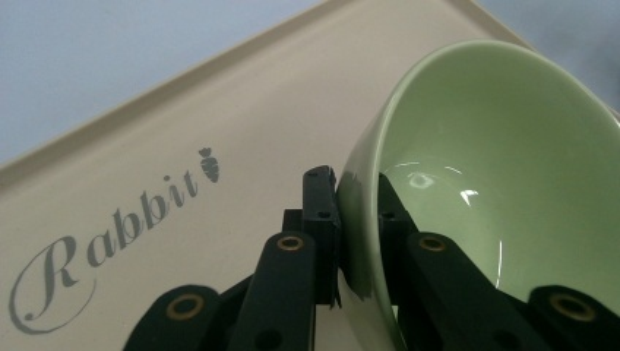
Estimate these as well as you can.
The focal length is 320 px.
Prompt: How far from the camera would you say the word Rabbit is? Answer in a sentence.
Response: Along the camera's viewing axis, the word Rabbit is 140 millimeters out.

